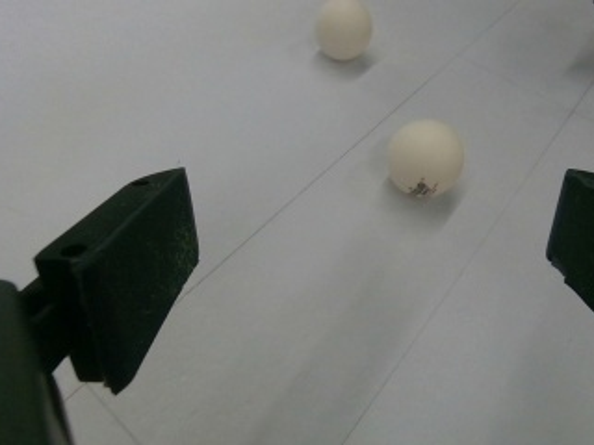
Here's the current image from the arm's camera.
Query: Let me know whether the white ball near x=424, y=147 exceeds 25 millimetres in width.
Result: yes
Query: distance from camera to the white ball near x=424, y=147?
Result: About 196 millimetres from the camera.
